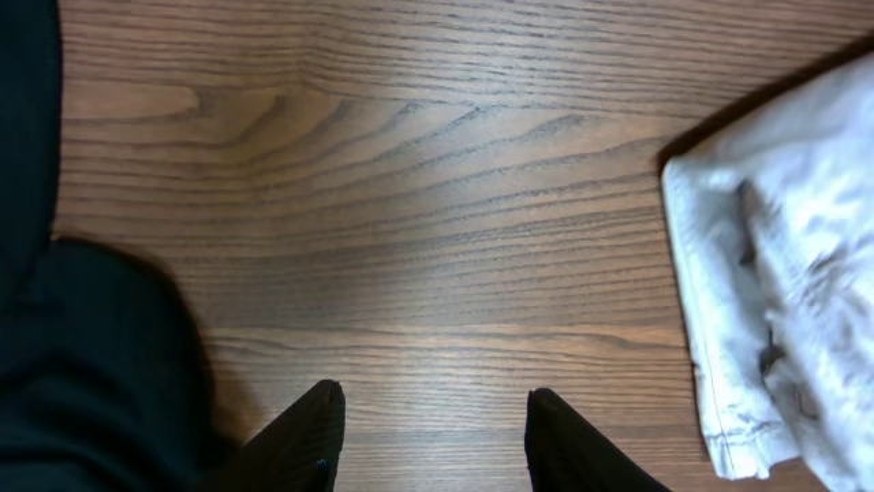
<question>If I'm looking through this camera, how far away is the fabric at (769, 190) (centimetres)? Leave out the unit.</question>
<answer>22.3</answer>
<question>Please say if the fabric at (769, 190) is on the left or right of the tool.</question>
<answer>right</answer>
